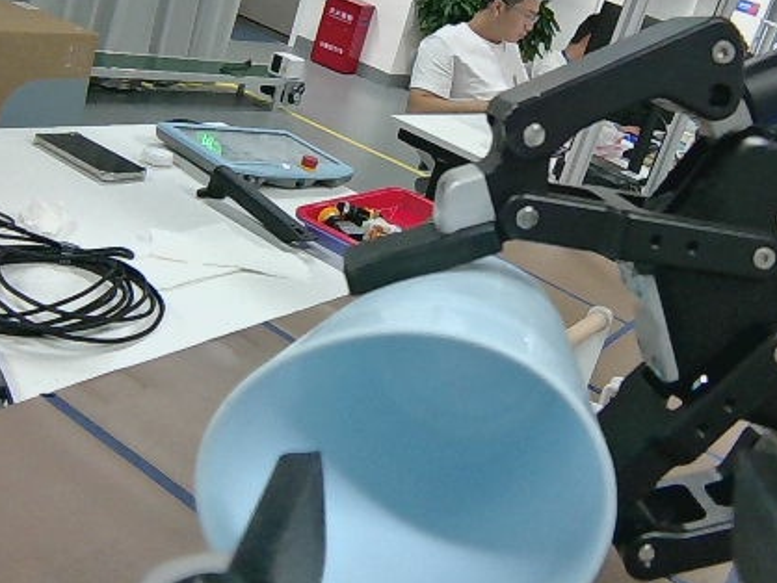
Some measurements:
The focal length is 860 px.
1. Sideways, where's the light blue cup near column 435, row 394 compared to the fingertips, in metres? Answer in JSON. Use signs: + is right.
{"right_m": -0.024}
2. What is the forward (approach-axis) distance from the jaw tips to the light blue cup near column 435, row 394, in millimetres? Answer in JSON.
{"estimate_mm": 75}
